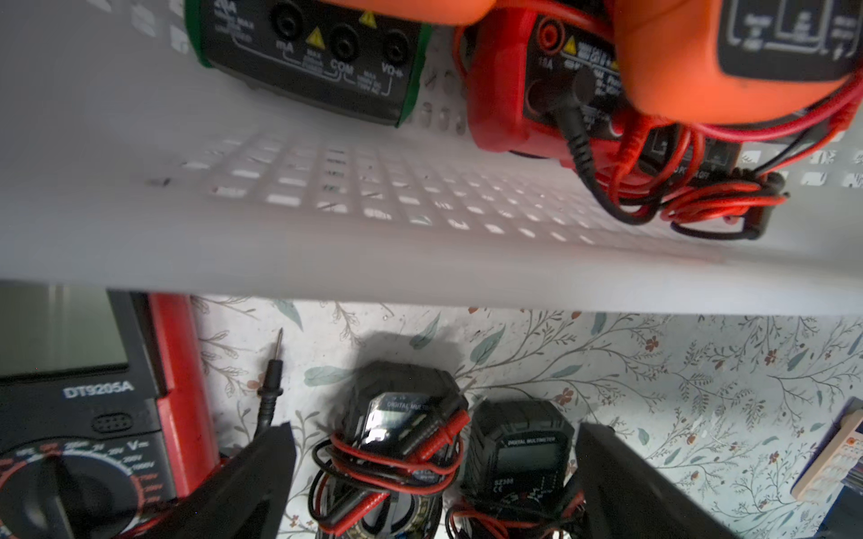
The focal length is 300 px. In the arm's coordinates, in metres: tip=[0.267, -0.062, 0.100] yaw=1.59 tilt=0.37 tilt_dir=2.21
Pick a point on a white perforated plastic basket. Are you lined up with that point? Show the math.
White perforated plastic basket: at (178, 180)
Going straight down, the gripper lands at: (384, 321)
Gap right in the picture ≈ -0.053 m
Gap up in the picture ≈ 0.074 m
Picture right, in the arm's axes = (cos(yaw), sin(yaw)) = (cos(1.59), sin(1.59)) = (-0.019, 1.000)
Picture up, in the arm's axes = (-sin(yaw), cos(yaw)) = (-1.000, -0.019)
Move = gap right · picture right + gap up · picture up = -0.053 · (-0.019, 1.000) + 0.074 · (-1.000, -0.019) = (-0.073, -0.054) m
Target = tip + move = (0.267, -0.062) + (-0.073, -0.054) = (0.194, -0.116) m
Distance to move = √((-0.073)² + (-0.054)²) = 0.091 m
Lined up (within 0.02 m)? 0.091 ≥ 0.02, so no
